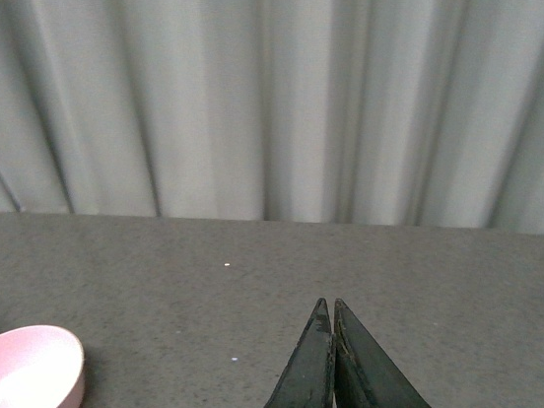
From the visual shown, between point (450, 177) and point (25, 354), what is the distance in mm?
603

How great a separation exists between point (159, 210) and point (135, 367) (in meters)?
0.302

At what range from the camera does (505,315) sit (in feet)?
1.476

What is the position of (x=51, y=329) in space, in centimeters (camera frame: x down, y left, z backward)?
(12.3, 21.6, -38.6)

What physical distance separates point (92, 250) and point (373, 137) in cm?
44.3

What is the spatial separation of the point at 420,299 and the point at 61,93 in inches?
20.94

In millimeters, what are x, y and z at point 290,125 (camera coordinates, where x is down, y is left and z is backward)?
(-112, -26, -565)

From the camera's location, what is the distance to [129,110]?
554 millimetres

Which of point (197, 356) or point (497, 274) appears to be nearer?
point (197, 356)

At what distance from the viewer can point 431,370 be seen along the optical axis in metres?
0.388

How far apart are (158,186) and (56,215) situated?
0.585ft

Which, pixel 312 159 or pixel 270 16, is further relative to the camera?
pixel 312 159

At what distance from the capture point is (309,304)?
47.1cm

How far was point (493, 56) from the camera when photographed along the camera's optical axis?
50.9 centimetres

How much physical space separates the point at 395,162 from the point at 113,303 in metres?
0.433

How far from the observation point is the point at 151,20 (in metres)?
0.496

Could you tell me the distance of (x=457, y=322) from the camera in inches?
17.39

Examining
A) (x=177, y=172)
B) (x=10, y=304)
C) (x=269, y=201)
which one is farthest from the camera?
(x=269, y=201)

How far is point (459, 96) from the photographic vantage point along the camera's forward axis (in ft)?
1.827

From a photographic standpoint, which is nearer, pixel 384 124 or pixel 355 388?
pixel 355 388

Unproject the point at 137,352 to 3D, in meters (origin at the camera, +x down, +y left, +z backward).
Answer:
(0.158, 0.143, -0.416)

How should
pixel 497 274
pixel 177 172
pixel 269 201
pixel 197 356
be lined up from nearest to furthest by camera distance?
pixel 197 356, pixel 497 274, pixel 177 172, pixel 269 201

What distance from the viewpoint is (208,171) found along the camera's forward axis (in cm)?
59.0
